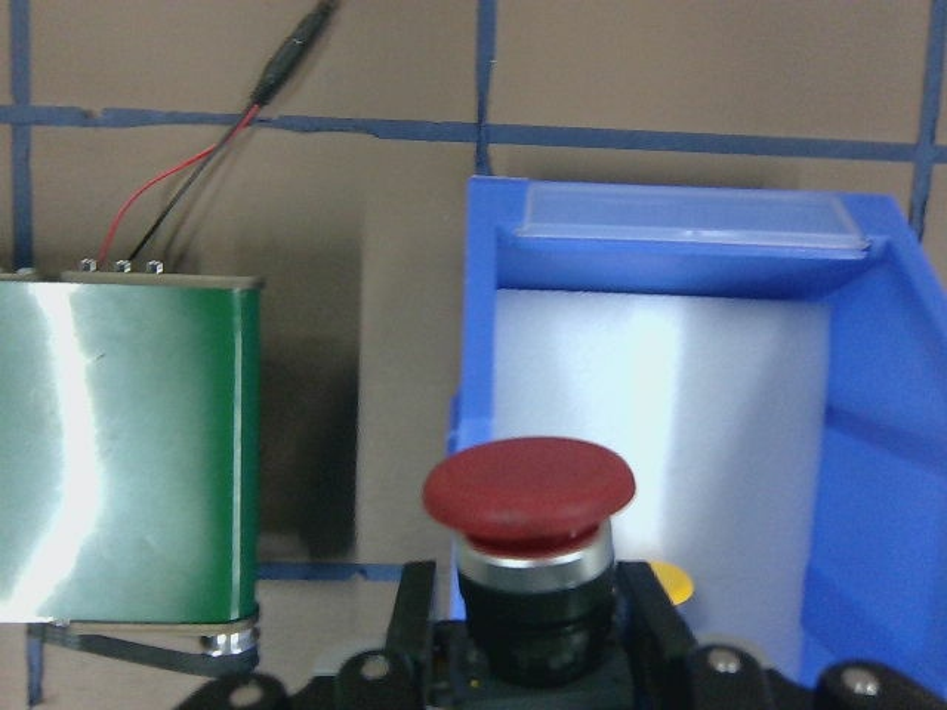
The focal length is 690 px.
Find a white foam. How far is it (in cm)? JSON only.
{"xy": [702, 388], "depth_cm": 34.7}
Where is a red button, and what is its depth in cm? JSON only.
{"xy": [537, 494], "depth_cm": 12.7}
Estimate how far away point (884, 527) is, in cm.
30.3
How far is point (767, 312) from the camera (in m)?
0.34
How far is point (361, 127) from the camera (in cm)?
35.8
